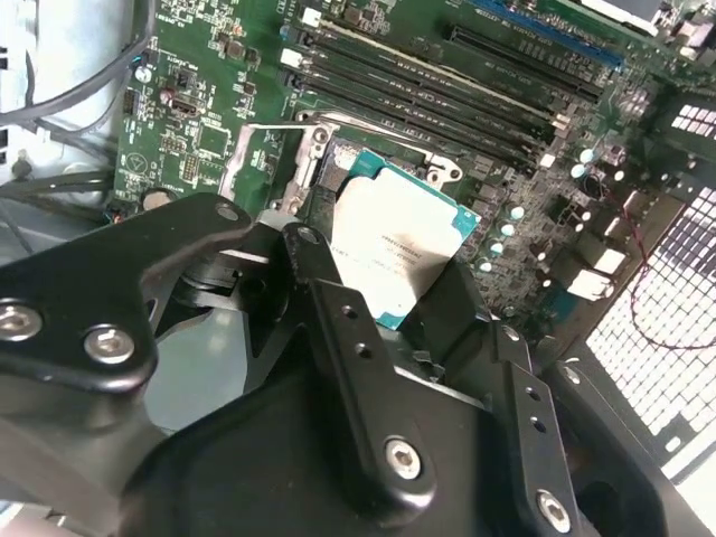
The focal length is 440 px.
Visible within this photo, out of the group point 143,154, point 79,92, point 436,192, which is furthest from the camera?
point 143,154

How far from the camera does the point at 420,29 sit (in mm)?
229

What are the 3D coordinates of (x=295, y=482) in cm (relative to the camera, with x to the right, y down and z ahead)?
(-0.8, 3.0, 6.1)

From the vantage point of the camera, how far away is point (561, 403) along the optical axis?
106 millimetres

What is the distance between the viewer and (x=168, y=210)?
0.309 feet

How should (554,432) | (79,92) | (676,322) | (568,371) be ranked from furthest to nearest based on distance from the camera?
(676,322)
(79,92)
(568,371)
(554,432)

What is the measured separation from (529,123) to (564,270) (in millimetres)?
97

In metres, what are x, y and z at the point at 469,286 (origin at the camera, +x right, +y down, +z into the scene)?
(0.035, 0.006, 0.136)

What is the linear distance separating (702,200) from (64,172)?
37.4 centimetres

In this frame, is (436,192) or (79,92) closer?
(436,192)

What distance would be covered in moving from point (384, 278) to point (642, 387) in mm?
178

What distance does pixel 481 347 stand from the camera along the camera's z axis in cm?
11.7

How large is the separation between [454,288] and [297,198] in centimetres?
14.9

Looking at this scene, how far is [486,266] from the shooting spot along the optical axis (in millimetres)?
291

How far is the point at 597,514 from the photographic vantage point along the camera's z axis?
0.090m

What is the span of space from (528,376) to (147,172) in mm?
246

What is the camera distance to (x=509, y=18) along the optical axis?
8.77 inches

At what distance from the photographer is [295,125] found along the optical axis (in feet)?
0.801

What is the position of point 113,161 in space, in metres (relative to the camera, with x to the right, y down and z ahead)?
(-0.149, -0.064, 0.270)

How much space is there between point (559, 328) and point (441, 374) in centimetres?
21.8

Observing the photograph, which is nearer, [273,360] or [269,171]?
[273,360]

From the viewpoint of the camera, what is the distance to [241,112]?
0.813ft
